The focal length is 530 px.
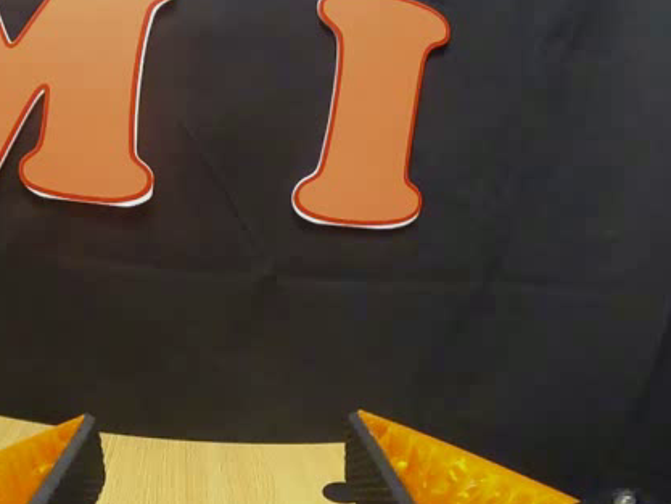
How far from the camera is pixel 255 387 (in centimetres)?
62.7

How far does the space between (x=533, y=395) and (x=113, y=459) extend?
61.4 cm

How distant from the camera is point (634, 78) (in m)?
0.635

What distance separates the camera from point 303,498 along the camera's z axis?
57.2 centimetres

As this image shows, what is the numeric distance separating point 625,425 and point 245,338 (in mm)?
806

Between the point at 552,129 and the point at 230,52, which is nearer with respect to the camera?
the point at 230,52

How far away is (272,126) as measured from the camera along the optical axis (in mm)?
525

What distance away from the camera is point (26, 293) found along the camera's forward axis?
0.508m

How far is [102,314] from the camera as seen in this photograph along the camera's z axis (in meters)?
0.541

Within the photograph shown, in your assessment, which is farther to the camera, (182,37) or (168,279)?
(168,279)

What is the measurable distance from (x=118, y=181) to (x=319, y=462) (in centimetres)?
49.2

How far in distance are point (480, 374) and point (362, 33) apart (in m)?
0.533

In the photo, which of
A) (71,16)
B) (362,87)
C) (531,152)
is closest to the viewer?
(71,16)

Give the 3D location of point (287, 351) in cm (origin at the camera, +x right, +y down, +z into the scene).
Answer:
(-5.5, 13.9, 61.8)

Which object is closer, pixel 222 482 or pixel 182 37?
pixel 182 37

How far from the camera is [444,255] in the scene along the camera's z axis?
629mm

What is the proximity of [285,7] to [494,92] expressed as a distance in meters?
0.277

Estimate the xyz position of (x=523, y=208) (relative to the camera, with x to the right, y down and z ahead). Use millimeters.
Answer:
(248, -57, 641)

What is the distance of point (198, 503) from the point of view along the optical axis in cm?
52.3

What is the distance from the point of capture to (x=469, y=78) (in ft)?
1.871

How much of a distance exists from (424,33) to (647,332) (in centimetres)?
68.8

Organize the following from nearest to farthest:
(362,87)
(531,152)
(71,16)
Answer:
(71,16)
(362,87)
(531,152)

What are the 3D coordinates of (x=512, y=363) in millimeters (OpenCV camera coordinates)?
(265, 187, 715)
